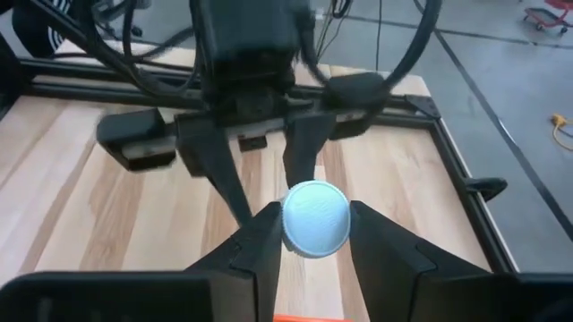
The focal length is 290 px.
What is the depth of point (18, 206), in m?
0.361
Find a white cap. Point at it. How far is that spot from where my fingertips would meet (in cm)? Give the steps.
Where the fingertips would meet: at (316, 212), depth ≈ 10.9 cm
White cap: at (315, 202), depth ≈ 10.6 cm
Forward = object depth - fingertip depth = 10.6 - 10.9 = -0.3 cm
Right of the fingertips ≈ -0.1 cm
Down from the fingertips ≈ -0.4 cm
Straight-line distance = √(forward² + right² + down²) = √((-0.3)² + (-0.1)² + (-0.4)²) = 0.5 cm
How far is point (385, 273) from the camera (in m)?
0.074
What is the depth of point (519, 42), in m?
3.017
